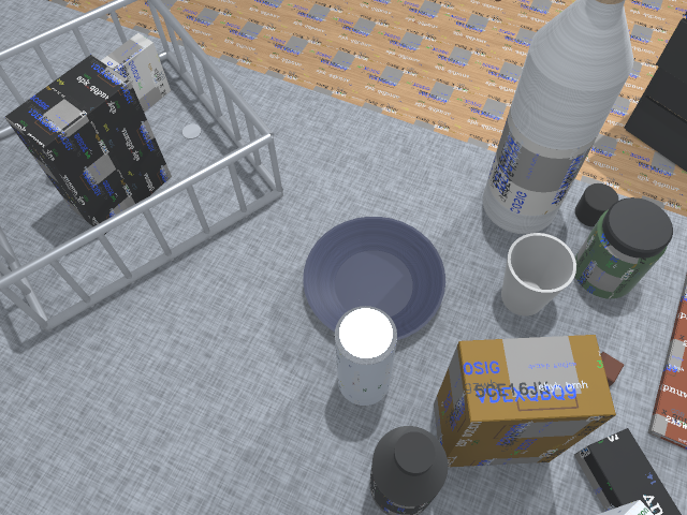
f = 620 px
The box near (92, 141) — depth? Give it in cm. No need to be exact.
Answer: 63 cm
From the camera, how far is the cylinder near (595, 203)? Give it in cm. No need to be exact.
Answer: 70 cm
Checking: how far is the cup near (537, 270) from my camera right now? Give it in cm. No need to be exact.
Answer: 67 cm
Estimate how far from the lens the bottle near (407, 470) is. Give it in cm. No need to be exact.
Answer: 45 cm
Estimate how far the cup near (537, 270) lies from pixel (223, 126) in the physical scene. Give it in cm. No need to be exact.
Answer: 42 cm
